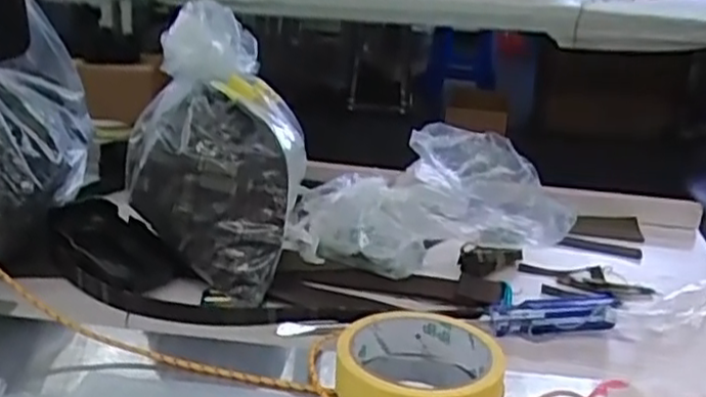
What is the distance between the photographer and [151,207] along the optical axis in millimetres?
516

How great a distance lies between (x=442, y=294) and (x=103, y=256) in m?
0.25

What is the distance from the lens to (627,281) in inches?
22.36

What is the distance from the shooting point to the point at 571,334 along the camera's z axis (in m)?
0.50

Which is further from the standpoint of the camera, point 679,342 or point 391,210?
point 391,210

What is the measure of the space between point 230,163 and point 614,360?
0.29 metres

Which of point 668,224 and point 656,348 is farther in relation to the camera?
point 668,224

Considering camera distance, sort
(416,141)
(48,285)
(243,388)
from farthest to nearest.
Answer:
(416,141) → (48,285) → (243,388)

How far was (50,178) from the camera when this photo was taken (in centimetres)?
51.6

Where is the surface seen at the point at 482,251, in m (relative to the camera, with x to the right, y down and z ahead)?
(0.098, 0.040, 0.553)

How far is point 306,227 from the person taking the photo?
564 millimetres

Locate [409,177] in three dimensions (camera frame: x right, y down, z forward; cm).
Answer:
(4.5, -1.7, 58.1)

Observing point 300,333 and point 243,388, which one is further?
point 300,333

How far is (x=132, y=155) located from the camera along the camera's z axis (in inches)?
21.27

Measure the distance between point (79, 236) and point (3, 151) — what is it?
92mm

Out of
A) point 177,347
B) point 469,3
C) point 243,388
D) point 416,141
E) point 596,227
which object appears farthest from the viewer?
point 469,3

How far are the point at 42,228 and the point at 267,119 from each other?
180 millimetres

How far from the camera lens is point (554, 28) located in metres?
2.40

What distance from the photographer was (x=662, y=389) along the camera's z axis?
1.613ft

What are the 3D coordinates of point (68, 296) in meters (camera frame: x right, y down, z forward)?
(-0.198, 0.068, 0.509)

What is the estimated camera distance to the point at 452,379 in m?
0.45

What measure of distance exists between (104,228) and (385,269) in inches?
8.50
